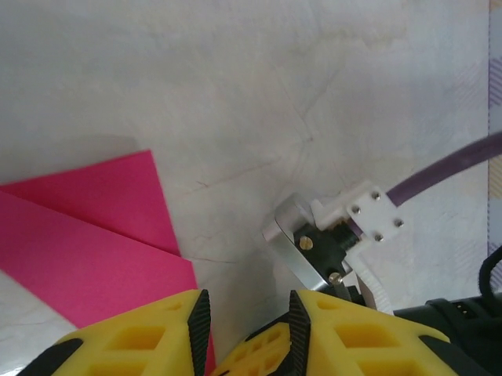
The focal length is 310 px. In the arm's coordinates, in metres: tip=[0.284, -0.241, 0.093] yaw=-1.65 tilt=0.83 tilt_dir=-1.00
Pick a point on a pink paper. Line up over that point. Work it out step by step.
Pink paper: at (92, 273)
Going straight down, the gripper lands at: (145, 262)
Gap right in the image ≈ -0.024 m
Gap up in the image ≈ -0.001 m
Image right, in the arm's axes = (cos(yaw), sin(yaw)) = (cos(-1.65), sin(-1.65)) = (-0.079, -0.997)
Image up, in the arm's axes = (-sin(yaw), cos(yaw)) = (0.997, -0.079)
Move = gap right * image right + gap up * image up = -0.024 * (-0.079, -0.997) + (-0.001) * (0.997, -0.079) = (0.001, 0.024) m
Target = tip + move = (0.284, -0.241) + (0.001, 0.024) = (0.285, -0.217) m
Length of the move = sqrt(0.001^2 + 0.024^2) = 0.024 m
Lined up before the move (within 0.02 m)? 0.024 >= 0.02, so no
